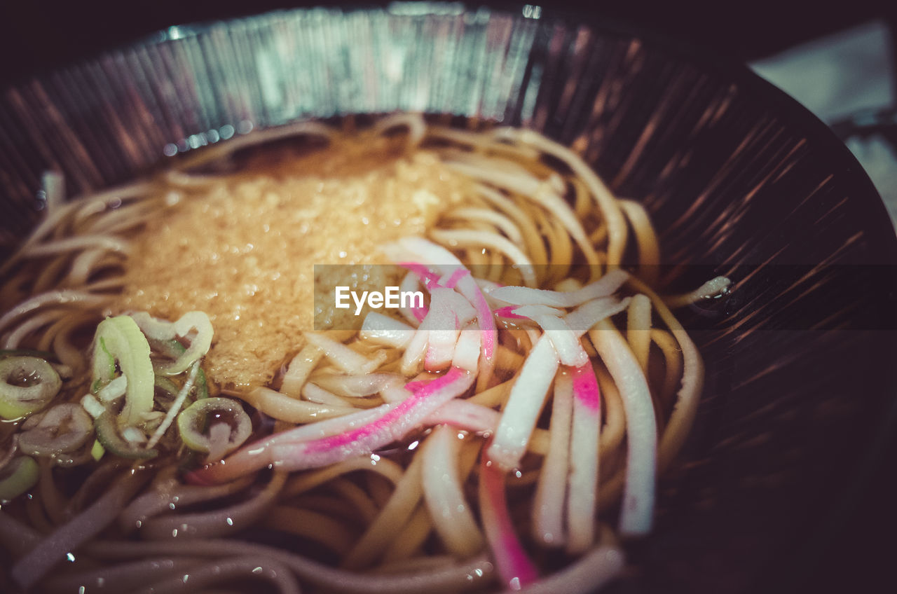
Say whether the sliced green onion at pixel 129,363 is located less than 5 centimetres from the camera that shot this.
no
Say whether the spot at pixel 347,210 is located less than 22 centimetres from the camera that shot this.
yes
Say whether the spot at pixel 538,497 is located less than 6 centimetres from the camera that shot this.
no
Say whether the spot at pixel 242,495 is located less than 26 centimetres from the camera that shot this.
yes
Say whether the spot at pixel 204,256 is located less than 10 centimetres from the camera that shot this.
no
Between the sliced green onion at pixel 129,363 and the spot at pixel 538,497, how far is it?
8.5 centimetres
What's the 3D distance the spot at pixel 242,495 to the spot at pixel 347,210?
7.6 centimetres
